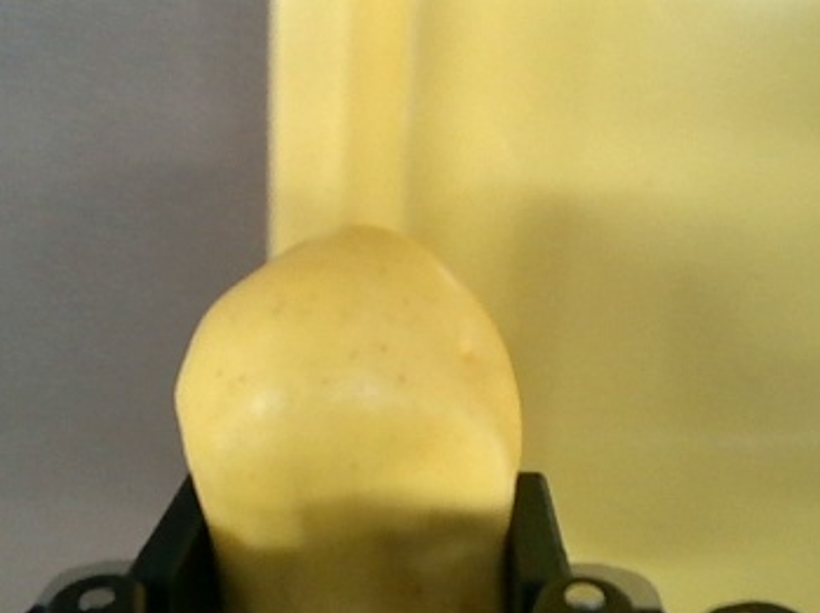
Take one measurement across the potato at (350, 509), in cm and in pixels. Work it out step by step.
True span ≈ 4.7 cm
Edge pixels: (210, 540), (518, 473)
Span in the image = sqrt((518 - 210)^2 + (540 - 473)^2) = 315 px
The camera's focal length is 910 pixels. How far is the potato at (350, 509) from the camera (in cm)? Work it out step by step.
Distance = focal length * true span / span in the image = 910 * 4.7 / 315 = 13.6 cm
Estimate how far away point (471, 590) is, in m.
0.133
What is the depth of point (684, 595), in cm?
23.8
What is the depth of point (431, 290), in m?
0.143
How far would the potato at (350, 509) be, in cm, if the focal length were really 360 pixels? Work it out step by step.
Distance = focal length * true span / span in the image = 360 * 4.7 / 315 = 5.4 cm
